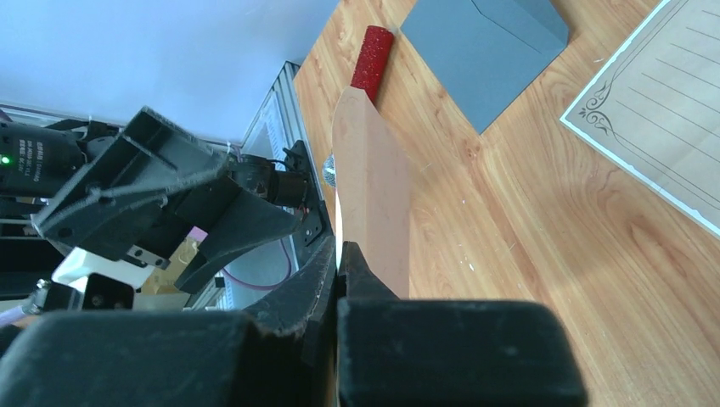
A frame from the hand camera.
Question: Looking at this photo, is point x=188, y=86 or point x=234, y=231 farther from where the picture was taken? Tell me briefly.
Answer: Depth comparison of point x=188, y=86 and point x=234, y=231: the farther is point x=188, y=86.

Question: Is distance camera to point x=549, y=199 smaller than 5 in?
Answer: no

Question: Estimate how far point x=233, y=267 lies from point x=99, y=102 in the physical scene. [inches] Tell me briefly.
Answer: The actual distance between point x=99, y=102 and point x=233, y=267 is close to 18.8 in.

